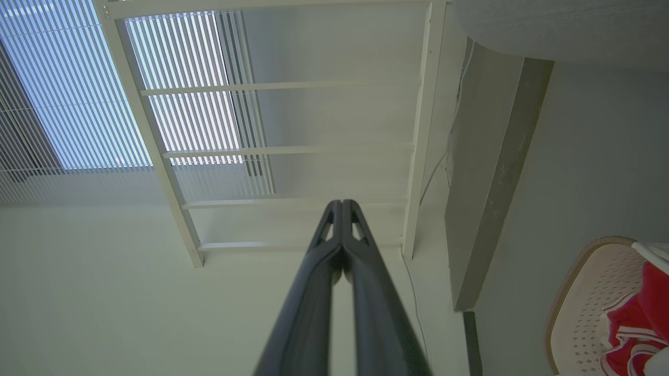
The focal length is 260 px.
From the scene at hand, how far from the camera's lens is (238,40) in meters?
0.716

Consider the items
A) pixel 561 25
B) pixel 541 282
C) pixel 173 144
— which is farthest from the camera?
pixel 173 144

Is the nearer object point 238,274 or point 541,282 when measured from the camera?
point 541,282

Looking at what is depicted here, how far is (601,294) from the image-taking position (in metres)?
0.370

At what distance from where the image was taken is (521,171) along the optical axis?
669 mm

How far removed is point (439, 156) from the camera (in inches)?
39.63

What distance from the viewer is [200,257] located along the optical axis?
3.309 feet

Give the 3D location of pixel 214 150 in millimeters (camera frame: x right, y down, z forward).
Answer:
(-382, -119, 811)

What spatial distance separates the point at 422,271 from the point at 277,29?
1005mm

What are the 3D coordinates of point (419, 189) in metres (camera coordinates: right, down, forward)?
(0.288, 0.005, 0.855)

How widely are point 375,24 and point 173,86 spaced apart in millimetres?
655

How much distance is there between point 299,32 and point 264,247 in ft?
2.587

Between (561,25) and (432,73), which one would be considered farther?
(432,73)

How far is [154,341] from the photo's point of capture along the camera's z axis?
933 millimetres

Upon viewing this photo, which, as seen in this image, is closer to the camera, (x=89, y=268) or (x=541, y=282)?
(x=541, y=282)

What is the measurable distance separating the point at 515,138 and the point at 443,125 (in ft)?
1.103

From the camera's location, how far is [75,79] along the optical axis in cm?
92.5

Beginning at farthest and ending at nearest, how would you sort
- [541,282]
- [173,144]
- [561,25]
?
[173,144] → [541,282] → [561,25]

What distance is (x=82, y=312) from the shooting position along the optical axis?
0.972 metres

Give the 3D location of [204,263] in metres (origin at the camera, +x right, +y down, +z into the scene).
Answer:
(-0.524, 0.308, 1.024)

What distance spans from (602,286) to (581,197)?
210 millimetres

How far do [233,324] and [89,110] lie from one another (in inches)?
40.70

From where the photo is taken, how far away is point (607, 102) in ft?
1.415
